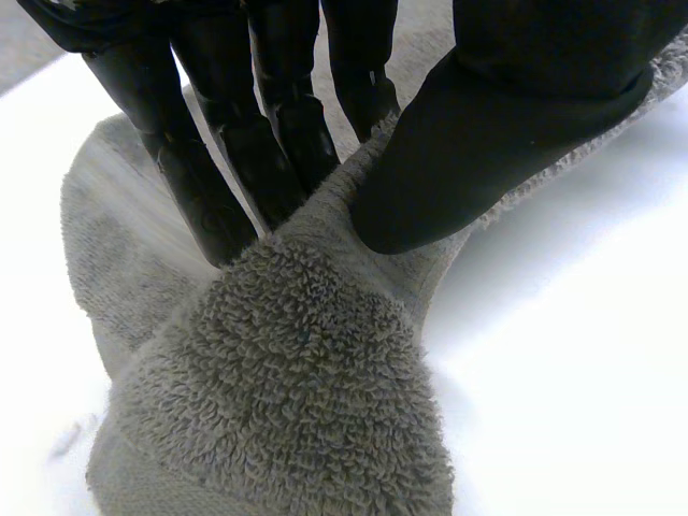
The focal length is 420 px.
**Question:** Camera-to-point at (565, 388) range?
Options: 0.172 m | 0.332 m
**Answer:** 0.172 m

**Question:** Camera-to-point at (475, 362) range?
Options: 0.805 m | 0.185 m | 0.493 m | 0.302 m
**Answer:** 0.185 m

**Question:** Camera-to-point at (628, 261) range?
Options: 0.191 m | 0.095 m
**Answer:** 0.191 m

